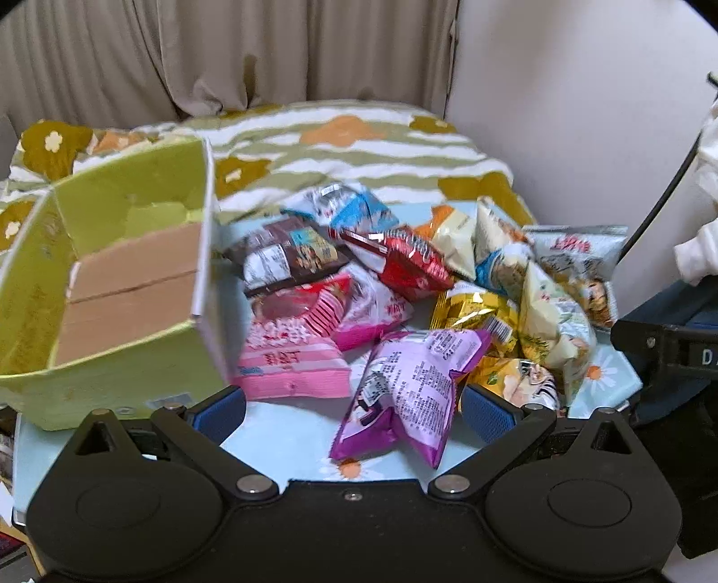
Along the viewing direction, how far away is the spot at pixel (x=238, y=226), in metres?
0.440 metres from the camera.
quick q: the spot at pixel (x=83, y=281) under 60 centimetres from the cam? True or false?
True
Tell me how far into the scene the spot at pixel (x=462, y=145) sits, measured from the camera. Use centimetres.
Depth: 101.5 centimetres.
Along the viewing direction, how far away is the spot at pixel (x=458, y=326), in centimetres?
30.8 centimetres.
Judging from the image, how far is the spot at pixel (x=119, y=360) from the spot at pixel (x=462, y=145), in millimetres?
Looks like 1164 millimetres.
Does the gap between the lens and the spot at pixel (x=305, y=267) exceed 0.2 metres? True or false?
True
